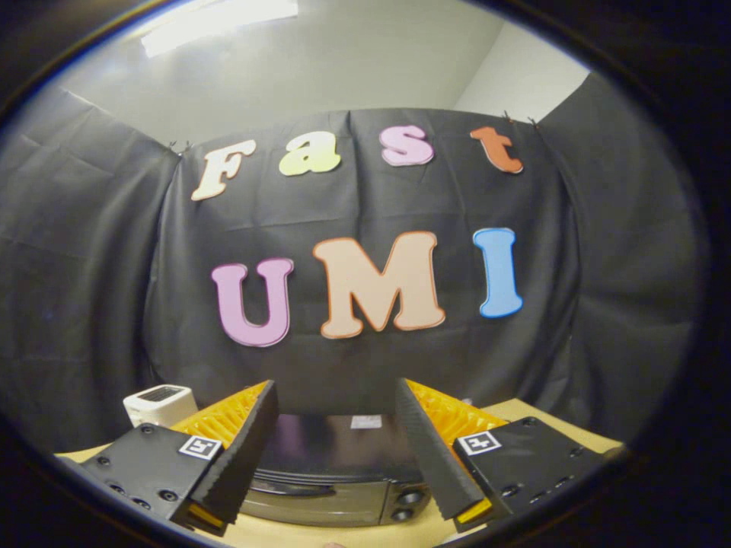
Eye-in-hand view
Q: Is the spot at column 521, row 250 out past 140 cm from the camera?
A) No
B) Yes
A: A
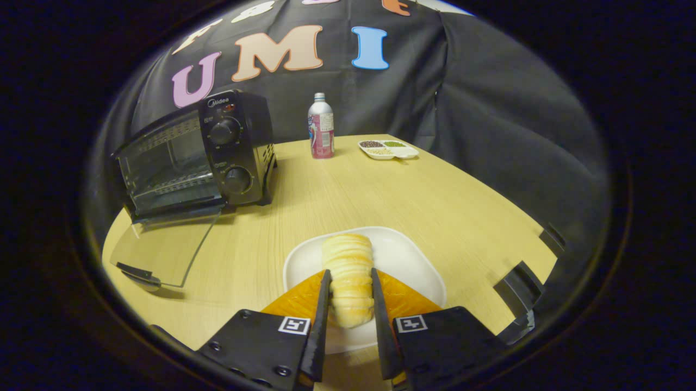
Q: Is the spot at column 328, row 174 out past 70 cm from the camera?
A) Yes
B) No
A: B
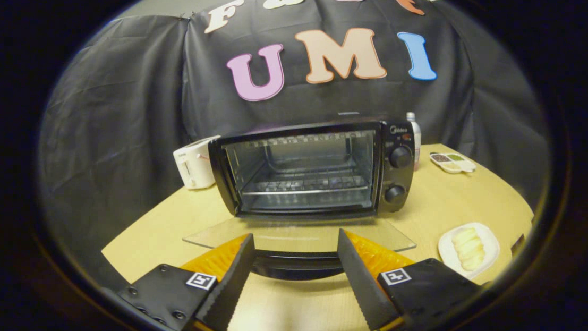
Q: Is the spot at column 313, row 109 out past 100 cm from the camera?
A) Yes
B) No
A: B
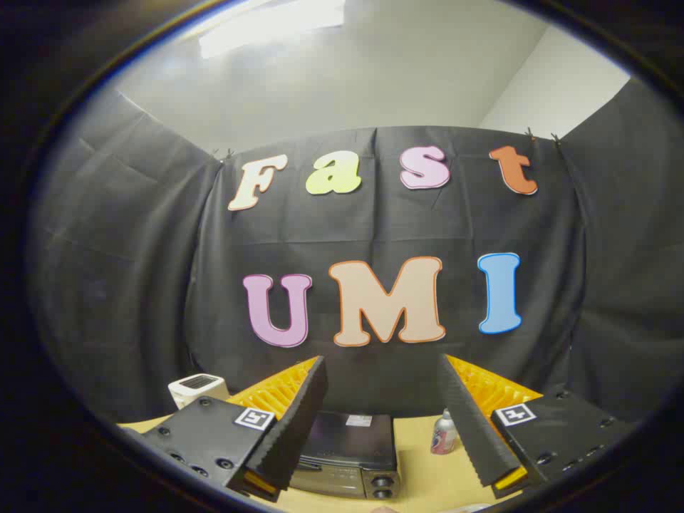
Q: Is the spot at column 350, row 142 out past 200 cm from the camera?
A) Yes
B) No
A: B
